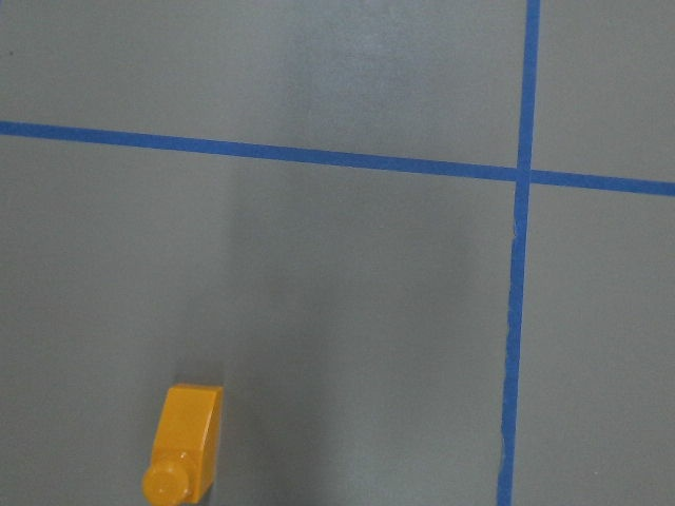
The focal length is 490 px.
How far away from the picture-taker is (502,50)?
36.0 cm

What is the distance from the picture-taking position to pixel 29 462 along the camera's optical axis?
325 mm

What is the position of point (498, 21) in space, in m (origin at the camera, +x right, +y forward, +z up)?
(0.119, 0.363, 0.171)

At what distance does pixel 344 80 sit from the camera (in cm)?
35.7

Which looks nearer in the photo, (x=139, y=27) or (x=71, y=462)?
(x=71, y=462)

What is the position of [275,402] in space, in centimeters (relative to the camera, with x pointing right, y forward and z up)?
(-4.3, 33.2, -10.3)

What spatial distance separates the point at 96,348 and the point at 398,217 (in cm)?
22.7

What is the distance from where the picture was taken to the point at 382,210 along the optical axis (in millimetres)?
347

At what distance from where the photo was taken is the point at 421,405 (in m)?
0.332

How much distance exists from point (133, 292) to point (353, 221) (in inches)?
6.35

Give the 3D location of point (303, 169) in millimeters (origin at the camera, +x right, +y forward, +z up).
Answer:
(-26, 350, 59)

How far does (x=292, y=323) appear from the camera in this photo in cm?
33.8

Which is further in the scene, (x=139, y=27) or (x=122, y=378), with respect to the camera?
(x=139, y=27)

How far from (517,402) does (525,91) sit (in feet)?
0.729

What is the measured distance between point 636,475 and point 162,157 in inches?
15.53

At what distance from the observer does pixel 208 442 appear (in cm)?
30.5

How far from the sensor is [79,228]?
0.343 m

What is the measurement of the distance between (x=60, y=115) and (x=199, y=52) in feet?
0.362

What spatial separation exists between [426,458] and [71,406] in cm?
24.3

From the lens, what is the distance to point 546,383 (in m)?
0.334
